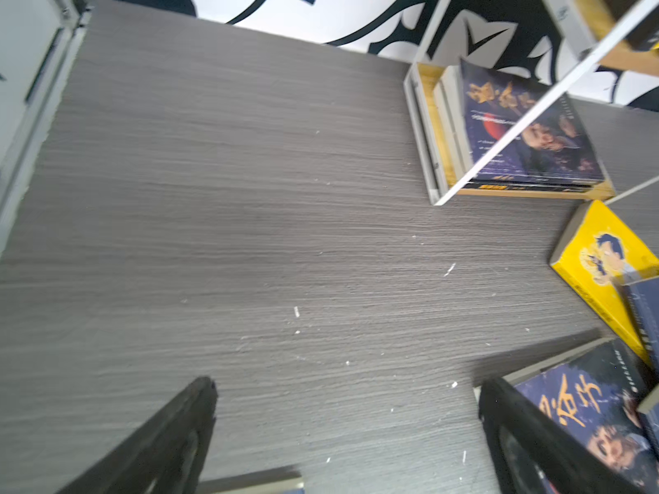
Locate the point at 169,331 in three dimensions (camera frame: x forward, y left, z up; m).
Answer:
(0.253, 0.138, -0.068)

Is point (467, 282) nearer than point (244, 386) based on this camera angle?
No

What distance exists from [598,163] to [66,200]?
619 mm

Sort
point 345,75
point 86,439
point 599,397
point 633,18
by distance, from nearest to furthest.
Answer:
point 633,18, point 86,439, point 599,397, point 345,75

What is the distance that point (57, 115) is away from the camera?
0.979ft

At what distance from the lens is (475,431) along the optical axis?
269mm

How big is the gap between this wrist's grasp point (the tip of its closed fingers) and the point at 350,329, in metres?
0.187

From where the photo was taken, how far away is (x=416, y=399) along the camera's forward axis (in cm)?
26.9

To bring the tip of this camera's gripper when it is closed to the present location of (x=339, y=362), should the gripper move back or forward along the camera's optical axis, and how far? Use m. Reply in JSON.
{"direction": "forward", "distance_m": 0.172}

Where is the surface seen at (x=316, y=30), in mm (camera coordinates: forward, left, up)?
(429, 20, 322)

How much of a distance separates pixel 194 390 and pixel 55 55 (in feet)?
1.647

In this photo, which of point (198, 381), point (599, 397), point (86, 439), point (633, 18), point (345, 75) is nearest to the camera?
point (198, 381)

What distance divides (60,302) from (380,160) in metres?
0.346

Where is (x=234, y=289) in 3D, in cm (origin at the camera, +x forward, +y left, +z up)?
(27.3, 9.0, -3.8)

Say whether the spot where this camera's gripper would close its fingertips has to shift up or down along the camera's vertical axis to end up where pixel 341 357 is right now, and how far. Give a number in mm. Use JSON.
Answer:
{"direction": "down", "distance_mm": 52}

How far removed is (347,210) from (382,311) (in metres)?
0.114

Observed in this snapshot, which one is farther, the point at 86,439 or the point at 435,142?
the point at 435,142

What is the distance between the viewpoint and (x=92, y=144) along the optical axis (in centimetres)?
29.5

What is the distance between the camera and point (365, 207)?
13.05 inches

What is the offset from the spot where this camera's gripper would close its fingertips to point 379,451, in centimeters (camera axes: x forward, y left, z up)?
(15.3, -4.0, -12.1)

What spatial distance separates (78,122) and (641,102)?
3.357ft

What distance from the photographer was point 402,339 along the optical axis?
286mm

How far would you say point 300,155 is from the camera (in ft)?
1.114

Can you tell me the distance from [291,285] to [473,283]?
0.217 meters

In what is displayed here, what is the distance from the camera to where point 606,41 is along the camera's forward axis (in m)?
0.154

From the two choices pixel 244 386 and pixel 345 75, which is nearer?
pixel 244 386

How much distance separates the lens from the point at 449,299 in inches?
12.30
